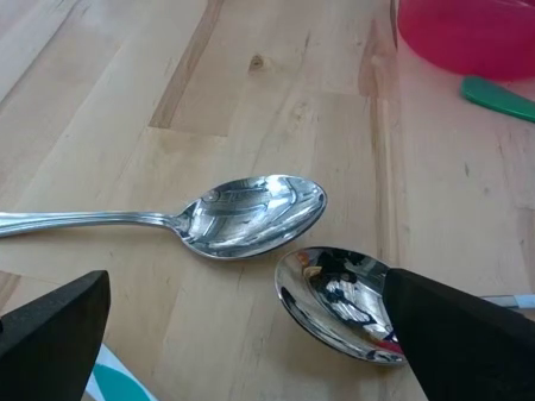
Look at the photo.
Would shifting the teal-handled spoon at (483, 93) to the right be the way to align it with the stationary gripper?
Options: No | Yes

No

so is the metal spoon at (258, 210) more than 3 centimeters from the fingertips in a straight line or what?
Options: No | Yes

Yes

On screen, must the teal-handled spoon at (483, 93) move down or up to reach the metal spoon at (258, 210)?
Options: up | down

down

